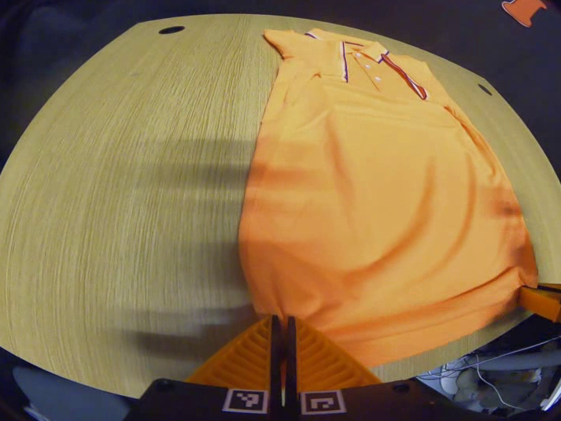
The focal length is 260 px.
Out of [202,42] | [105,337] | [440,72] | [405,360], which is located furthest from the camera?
[440,72]

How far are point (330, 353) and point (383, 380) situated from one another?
0.382ft

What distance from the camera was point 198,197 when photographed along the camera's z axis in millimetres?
199

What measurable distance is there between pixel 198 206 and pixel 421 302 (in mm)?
213

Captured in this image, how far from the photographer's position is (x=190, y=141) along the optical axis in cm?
22.4

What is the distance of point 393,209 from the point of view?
21.8 cm

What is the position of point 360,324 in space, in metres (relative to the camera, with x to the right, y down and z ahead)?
(0.062, 0.099, 0.169)

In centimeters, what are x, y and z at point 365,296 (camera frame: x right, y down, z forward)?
(6.5, 7.5, 17.6)

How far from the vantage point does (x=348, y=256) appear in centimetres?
19.1

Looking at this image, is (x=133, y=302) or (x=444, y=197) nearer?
(x=133, y=302)

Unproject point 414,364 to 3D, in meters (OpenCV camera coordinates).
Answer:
(0.120, 0.156, 0.161)

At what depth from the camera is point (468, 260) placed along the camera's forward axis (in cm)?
20.6

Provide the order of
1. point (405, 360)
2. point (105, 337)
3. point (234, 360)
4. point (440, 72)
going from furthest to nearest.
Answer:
point (440, 72) → point (405, 360) → point (105, 337) → point (234, 360)

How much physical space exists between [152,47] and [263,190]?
1.290 ft

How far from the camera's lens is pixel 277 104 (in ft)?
0.850

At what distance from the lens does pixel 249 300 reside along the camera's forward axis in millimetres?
169

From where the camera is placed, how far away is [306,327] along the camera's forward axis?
13.1 cm

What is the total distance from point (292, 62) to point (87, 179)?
1.017 ft

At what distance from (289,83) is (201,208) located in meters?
0.210

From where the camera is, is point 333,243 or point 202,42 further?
point 202,42

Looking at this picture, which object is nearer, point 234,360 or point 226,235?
point 234,360

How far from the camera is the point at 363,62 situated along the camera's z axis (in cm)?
34.9

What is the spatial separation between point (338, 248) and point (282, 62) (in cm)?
31.1
